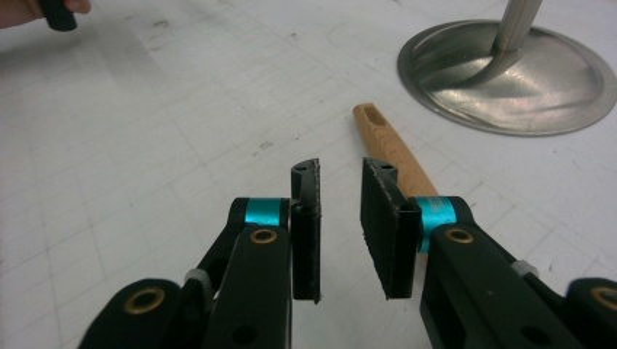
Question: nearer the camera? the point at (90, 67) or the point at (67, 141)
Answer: The point at (67, 141) is closer.

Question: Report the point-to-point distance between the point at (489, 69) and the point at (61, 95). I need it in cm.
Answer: Straight line: 34.8 centimeters.

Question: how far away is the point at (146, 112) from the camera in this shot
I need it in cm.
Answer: About 24.6 centimeters.

